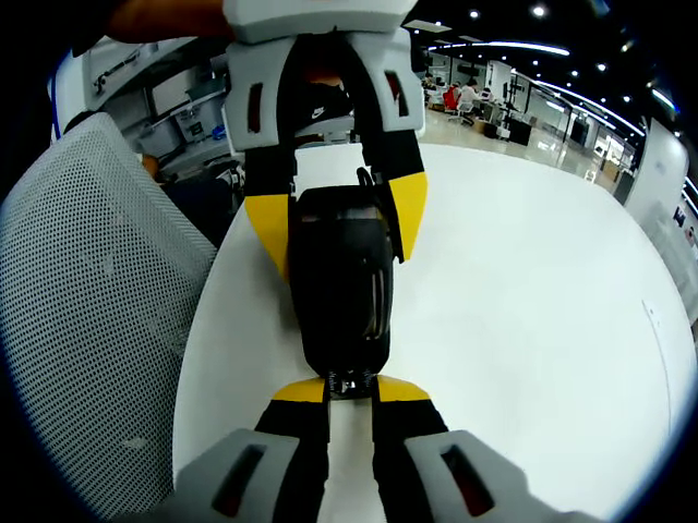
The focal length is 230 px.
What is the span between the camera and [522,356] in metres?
0.124

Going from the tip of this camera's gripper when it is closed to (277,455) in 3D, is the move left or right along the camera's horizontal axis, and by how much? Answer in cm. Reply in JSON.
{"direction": "left", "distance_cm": 2.5}

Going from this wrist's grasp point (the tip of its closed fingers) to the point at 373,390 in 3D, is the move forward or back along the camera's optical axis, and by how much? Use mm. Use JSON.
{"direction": "back", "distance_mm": 26}

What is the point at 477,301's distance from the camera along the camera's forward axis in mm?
159

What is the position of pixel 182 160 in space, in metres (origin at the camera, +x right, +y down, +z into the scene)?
(-0.789, -0.502, 0.763)

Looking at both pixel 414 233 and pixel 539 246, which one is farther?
pixel 539 246

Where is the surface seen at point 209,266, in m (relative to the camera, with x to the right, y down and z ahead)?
(-0.148, -0.003, 0.206)

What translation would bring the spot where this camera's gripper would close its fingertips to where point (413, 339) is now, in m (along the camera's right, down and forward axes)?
(0.036, -0.016, 0.017)

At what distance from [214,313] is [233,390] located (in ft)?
0.223

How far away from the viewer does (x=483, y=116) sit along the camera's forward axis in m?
3.243

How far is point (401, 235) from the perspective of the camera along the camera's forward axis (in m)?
0.119

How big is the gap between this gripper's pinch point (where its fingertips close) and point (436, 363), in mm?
49

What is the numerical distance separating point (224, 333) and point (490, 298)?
8.14 inches

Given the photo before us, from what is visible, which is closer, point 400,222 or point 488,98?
point 400,222

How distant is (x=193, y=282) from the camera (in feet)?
0.609

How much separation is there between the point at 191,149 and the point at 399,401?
4.268 ft

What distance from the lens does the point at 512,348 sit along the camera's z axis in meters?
0.131

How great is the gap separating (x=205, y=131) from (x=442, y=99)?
5170 mm

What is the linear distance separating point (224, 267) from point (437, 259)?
19.4 cm

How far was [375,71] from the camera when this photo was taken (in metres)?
0.081

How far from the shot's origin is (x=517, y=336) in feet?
0.446

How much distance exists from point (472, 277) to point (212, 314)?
0.216m

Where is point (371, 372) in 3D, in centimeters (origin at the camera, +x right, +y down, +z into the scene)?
(0.9, 5.4, 11.2)

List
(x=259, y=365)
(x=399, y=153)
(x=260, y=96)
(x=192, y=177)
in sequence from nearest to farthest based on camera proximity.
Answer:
(x=260, y=96) → (x=399, y=153) → (x=259, y=365) → (x=192, y=177)

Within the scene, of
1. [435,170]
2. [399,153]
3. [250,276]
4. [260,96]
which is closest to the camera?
[260,96]

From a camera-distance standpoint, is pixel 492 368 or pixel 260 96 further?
pixel 492 368

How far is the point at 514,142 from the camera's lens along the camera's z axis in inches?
123.80
